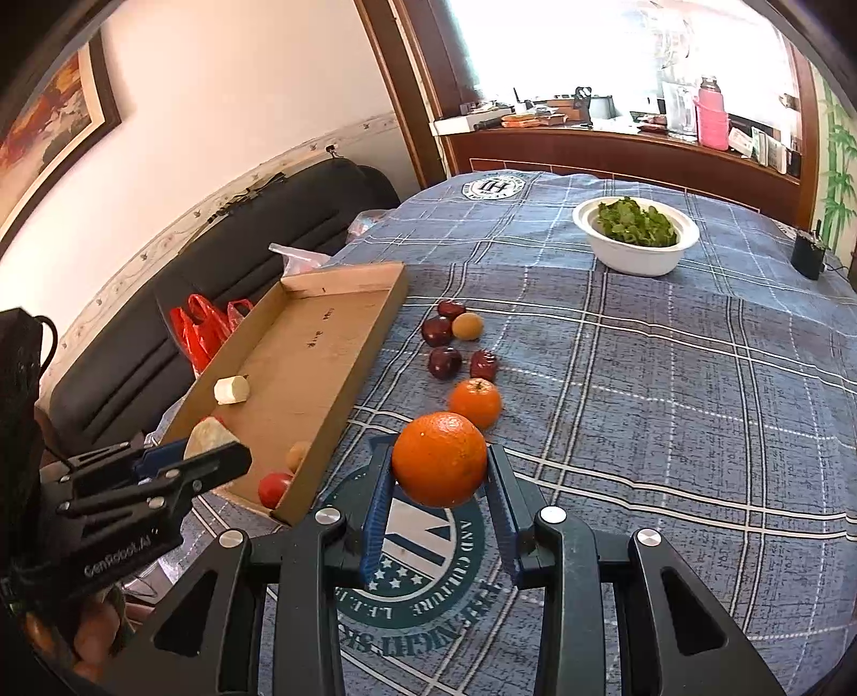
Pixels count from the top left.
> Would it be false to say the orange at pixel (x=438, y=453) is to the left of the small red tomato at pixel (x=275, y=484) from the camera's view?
yes
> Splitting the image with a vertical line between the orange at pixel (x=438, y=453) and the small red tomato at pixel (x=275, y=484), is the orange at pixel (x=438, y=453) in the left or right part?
right
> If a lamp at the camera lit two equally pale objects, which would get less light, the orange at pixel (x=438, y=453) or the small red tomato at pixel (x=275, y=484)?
the small red tomato
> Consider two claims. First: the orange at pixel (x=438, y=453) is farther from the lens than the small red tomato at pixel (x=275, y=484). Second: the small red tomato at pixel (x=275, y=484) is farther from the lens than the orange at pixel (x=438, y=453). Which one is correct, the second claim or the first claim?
the second claim
